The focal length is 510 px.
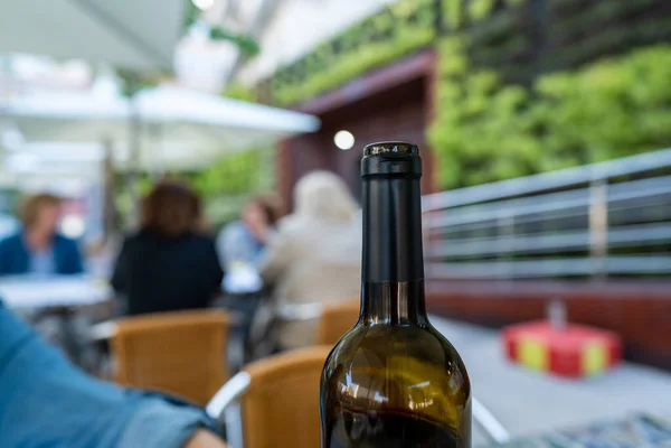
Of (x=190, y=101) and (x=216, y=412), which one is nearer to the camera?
(x=216, y=412)

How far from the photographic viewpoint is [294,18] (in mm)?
10367

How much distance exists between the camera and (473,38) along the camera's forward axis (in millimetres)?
6523

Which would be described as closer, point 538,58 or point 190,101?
point 190,101

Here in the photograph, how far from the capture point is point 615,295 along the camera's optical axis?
390 cm

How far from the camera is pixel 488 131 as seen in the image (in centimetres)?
630

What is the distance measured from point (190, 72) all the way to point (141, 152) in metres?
7.21

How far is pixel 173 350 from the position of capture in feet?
6.81

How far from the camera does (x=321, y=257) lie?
2734 millimetres

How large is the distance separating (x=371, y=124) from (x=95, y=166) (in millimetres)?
5196

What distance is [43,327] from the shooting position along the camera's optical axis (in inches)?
165

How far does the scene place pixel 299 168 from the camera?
33.4ft

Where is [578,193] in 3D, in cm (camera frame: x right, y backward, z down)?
(243, -513, -31)

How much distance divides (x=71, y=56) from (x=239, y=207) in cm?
885

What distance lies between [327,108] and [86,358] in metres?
6.00

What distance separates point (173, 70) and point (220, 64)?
9.90 m

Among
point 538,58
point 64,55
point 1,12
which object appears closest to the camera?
point 1,12

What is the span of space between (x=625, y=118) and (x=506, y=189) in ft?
4.23

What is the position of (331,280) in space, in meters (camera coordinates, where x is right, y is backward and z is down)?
(-0.02, -2.79, 0.31)

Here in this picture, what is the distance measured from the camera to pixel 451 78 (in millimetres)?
6762

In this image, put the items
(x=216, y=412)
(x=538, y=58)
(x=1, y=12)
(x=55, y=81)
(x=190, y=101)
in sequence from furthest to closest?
(x=55, y=81) > (x=538, y=58) > (x=190, y=101) > (x=1, y=12) > (x=216, y=412)

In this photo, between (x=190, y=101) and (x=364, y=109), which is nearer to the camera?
(x=190, y=101)

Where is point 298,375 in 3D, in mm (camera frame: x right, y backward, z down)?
(-90, -1237, 365)
